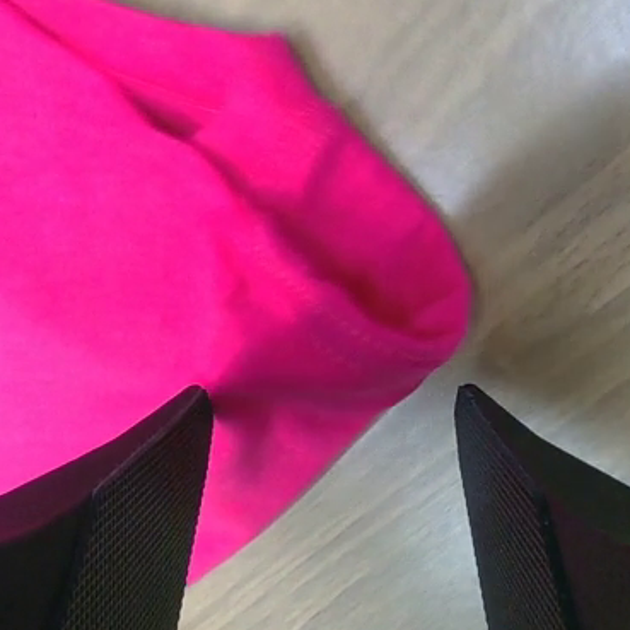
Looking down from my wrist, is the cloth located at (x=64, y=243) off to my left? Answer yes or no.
Yes
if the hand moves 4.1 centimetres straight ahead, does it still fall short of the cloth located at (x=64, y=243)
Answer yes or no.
Yes
